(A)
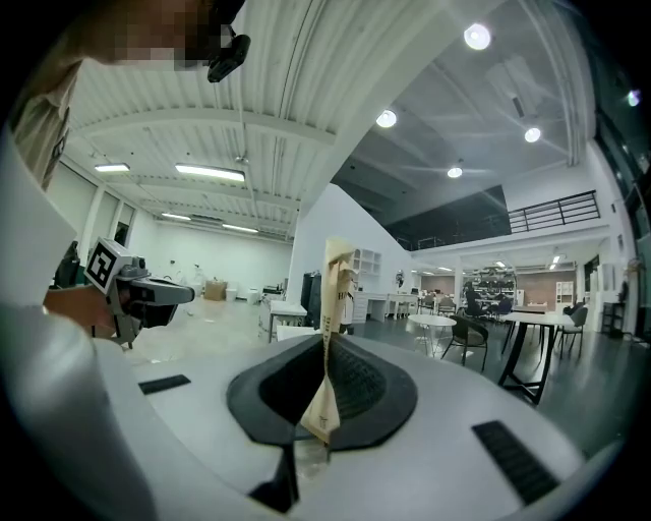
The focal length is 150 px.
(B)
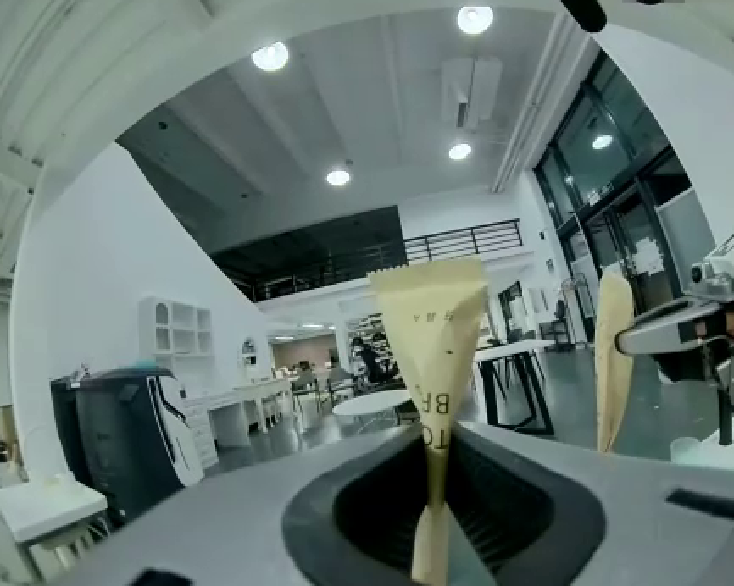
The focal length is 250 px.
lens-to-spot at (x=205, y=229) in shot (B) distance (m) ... 8.26
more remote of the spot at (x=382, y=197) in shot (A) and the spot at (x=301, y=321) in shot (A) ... spot at (x=382, y=197) in shot (A)
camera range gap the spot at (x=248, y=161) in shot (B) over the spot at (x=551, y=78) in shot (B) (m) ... 3.54
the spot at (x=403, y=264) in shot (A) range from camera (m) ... 5.01
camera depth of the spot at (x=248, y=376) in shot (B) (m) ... 4.25
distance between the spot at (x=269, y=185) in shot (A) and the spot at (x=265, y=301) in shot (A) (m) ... 2.26
